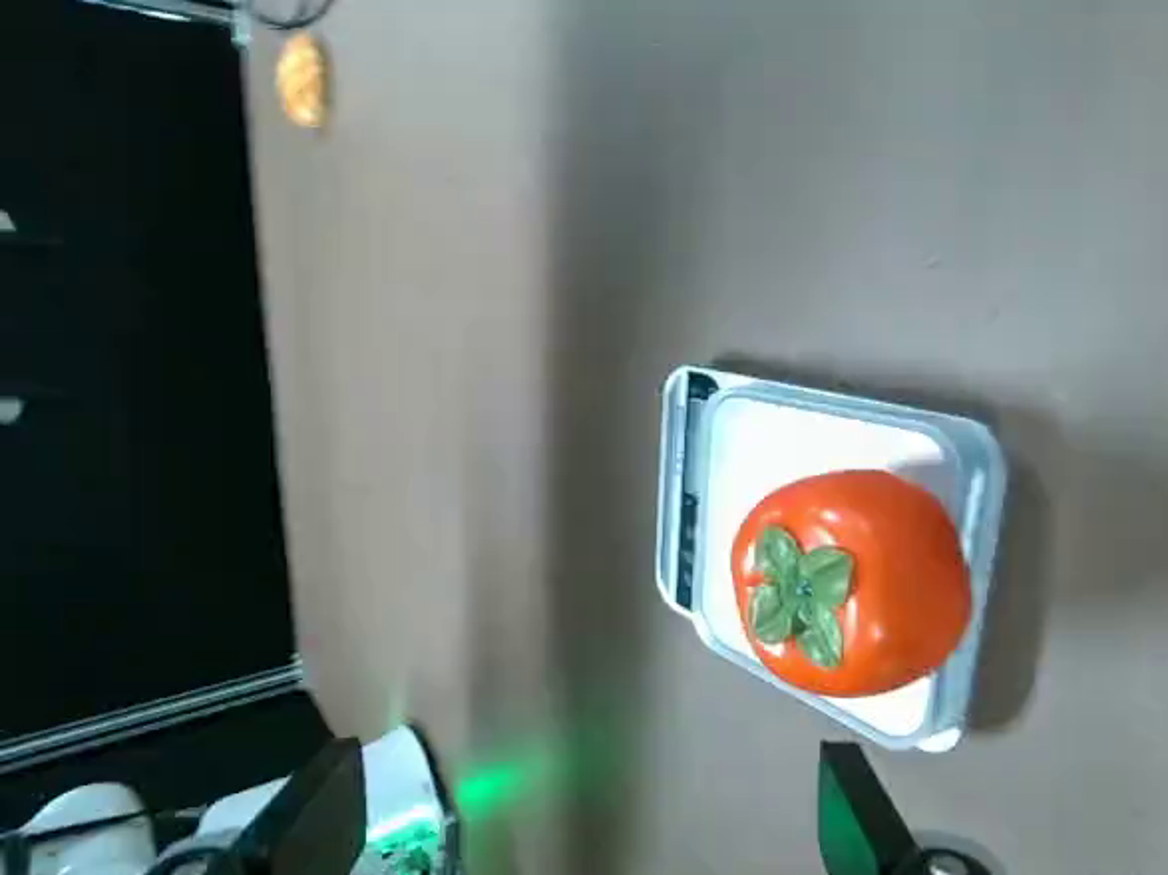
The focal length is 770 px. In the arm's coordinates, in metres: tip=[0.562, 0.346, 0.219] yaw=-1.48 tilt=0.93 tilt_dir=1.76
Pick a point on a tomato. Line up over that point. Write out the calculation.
Tomato: pixel (846, 559)
Spot straight below the gripper: (1089, 554)
Error right in the image: about -0.032 m
Error up in the image: about 0.010 m
Image right, in the arm's axes = (cos(yaw), sin(yaw)) = (cos(-1.48), sin(-1.48)) = (0.091, -0.996)
Image up, in the arm's axes = (-sin(yaw), cos(yaw)) = (0.996, 0.091)
Move = error right * image right + error up * image up = -0.032 * (0.091, -0.996) + 0.010 * (0.996, 0.091) = (0.007, 0.033) m
New position = tip + move = (0.562, 0.346) + (0.007, 0.033) = (0.569, 0.379) m
Length of the move = sqrt(0.007^2 + 0.033^2) = 0.034 m
Already lined up (within 0.02 m)? 0.034 >= 0.02, so no
